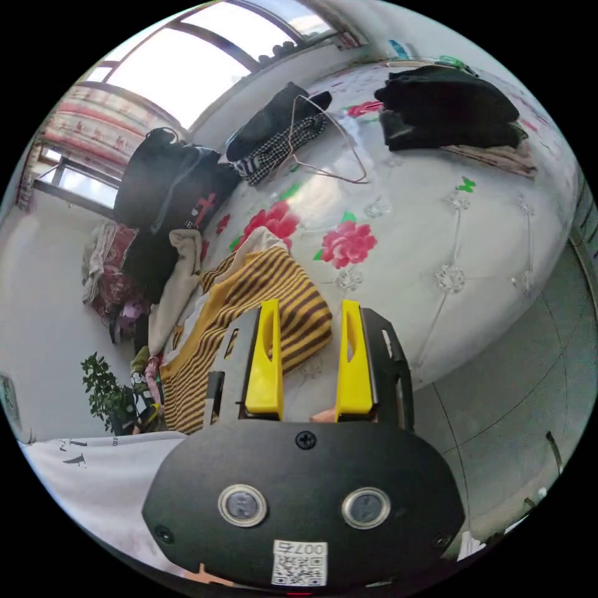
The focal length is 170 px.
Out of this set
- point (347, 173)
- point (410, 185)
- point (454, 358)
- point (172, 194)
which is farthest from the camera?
point (172, 194)

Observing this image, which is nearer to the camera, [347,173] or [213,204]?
[347,173]

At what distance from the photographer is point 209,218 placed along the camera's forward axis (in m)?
0.64

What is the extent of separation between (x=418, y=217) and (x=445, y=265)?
0.263 feet

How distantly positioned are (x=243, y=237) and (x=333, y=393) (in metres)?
0.42

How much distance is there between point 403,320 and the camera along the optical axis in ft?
0.59

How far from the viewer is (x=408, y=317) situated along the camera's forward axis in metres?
0.18

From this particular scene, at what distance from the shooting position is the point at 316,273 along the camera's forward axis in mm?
265

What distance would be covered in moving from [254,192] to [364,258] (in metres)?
0.46

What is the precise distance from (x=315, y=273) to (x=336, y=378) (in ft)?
0.51

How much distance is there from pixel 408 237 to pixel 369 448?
236 mm

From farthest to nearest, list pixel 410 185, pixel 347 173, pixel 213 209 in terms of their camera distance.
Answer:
pixel 213 209 > pixel 347 173 > pixel 410 185

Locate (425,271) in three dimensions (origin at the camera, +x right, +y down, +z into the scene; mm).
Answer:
(147, -40, 175)

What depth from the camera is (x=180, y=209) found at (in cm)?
53.6

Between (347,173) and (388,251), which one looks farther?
(347,173)

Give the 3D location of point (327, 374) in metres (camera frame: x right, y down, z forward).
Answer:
(0.034, 0.088, 0.215)

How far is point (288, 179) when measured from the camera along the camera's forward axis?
393 mm

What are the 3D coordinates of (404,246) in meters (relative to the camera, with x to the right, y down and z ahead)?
(0.134, -0.076, 0.196)

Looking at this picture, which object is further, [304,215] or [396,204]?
[304,215]

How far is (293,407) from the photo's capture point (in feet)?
0.75

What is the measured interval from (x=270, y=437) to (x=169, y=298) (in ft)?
2.56

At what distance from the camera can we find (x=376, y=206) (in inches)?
9.15

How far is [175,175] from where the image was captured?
1.408 ft
